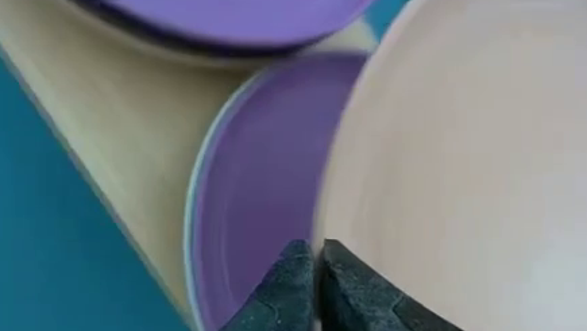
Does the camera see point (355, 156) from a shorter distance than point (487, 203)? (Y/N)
Y.
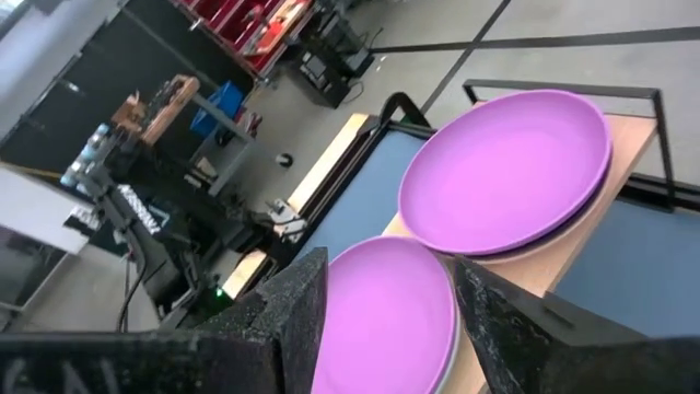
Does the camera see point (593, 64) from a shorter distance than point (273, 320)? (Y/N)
N.
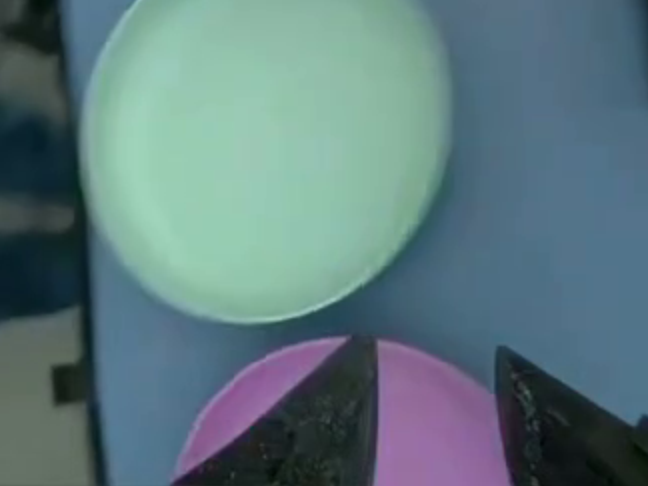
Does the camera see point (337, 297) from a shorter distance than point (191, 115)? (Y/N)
Y.
